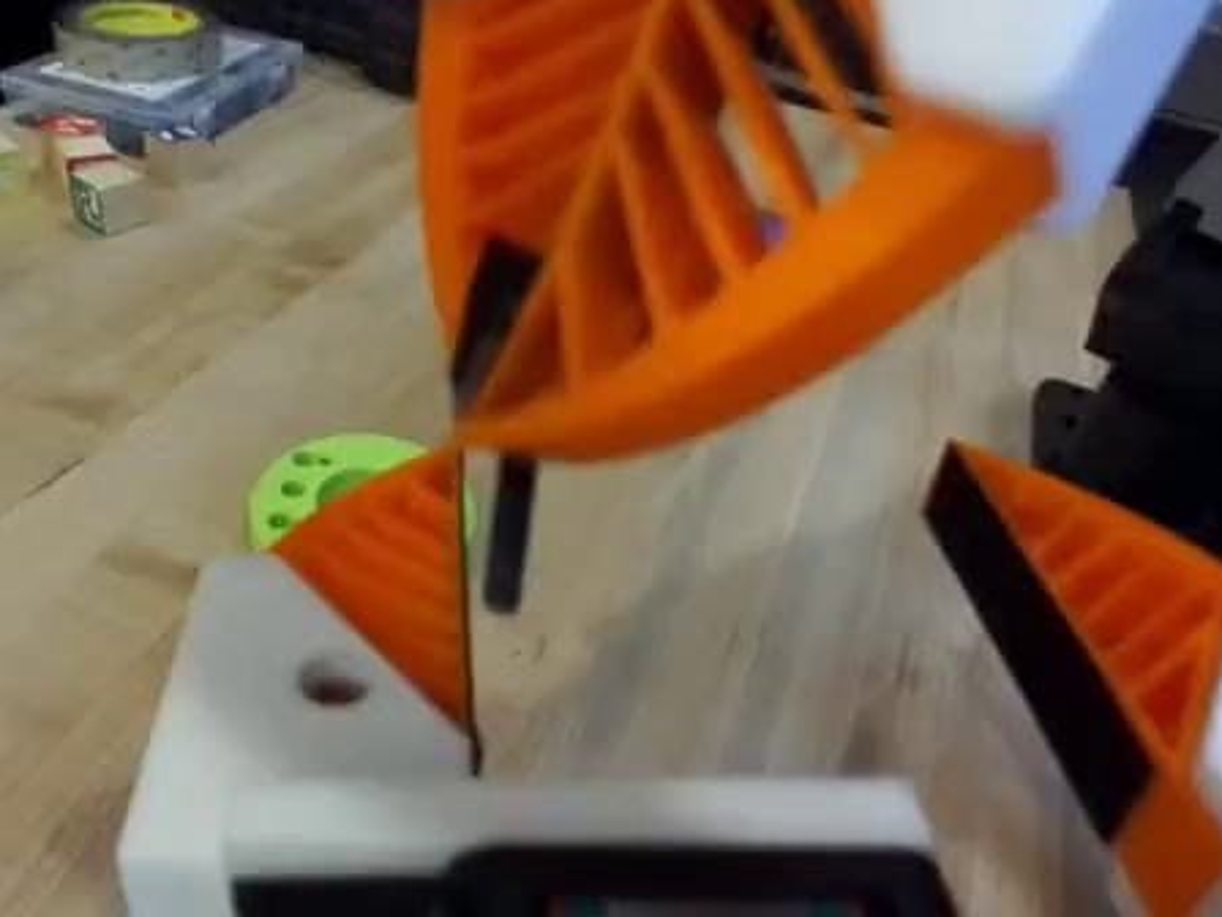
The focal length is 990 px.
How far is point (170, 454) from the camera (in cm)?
42.9
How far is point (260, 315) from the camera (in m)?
0.525
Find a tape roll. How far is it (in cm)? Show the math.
Position in the image: (129, 39)
Endpoints: (55, 38), (219, 38)
Span in pixels = 219 − 55 = 164 px
Actual span ≈ 10.8 cm
Distance from the camera = focal length × actual span ÷ span in pixels = 990 × 10.8 ÷ 164 = 65.2 cm
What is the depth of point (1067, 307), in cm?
63.7
